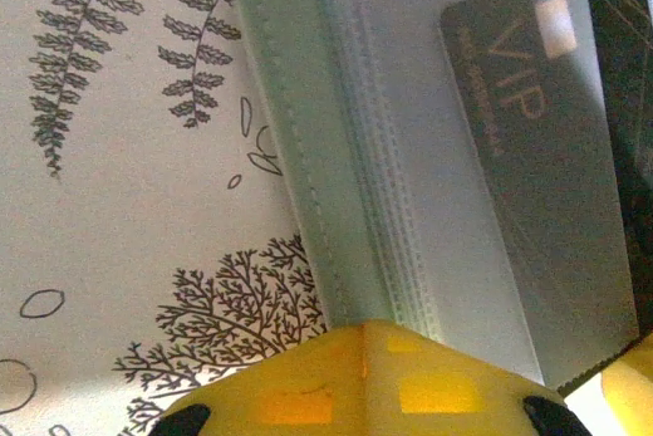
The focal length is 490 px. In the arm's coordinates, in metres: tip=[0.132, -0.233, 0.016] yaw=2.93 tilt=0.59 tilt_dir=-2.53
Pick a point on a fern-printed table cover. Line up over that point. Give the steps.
Fern-printed table cover: pixel (129, 268)
Spot straight below the gripper: (355, 338)
Gap right in the image ≈ -0.041 m
Gap up in the image ≈ 0.019 m
Image right, in the arm's axes = (cos(yaw), sin(yaw)) = (cos(2.93), sin(2.93)) = (-0.978, 0.210)
Image up, in the arm's axes = (-sin(yaw), cos(yaw)) = (-0.210, -0.978)
Move = gap right * image right + gap up * image up = -0.041 * (-0.978, 0.210) + 0.019 * (-0.210, -0.978) = (0.036, -0.027) m
Goal = tip + move = (0.132, -0.233) + (0.036, -0.027) = (0.168, -0.260) m
Distance to move = sqrt(0.036^2 + (-0.027)^2) = 0.045 m
Lined up before moving (within 0.02 m)? 0.045 >= 0.02, so no
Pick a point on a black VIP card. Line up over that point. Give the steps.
Black VIP card: pixel (518, 40)
Spot straight below the gripper: (355, 338)
Gap right in the image ≈ 0.031 m
Gap up in the image ≈ 0.059 m
Image right, in the arm's axes = (cos(yaw), sin(yaw)) = (cos(2.93), sin(2.93)) = (-0.978, 0.210)
Image up, in the arm's axes = (-sin(yaw), cos(yaw)) = (-0.210, -0.978)
Move = gap right * image right + gap up * image up = 0.031 * (-0.978, 0.210) + 0.059 * (-0.210, -0.978) = (-0.043, -0.051) m
Goal = tip + move = (0.132, -0.233) + (-0.043, -0.051) = (0.089, -0.284) m
Distance to move = sqrt((-0.043)^2 + (-0.051)^2) = 0.067 m
Lined up before moving (within 0.02 m)? 0.067 >= 0.02, so no
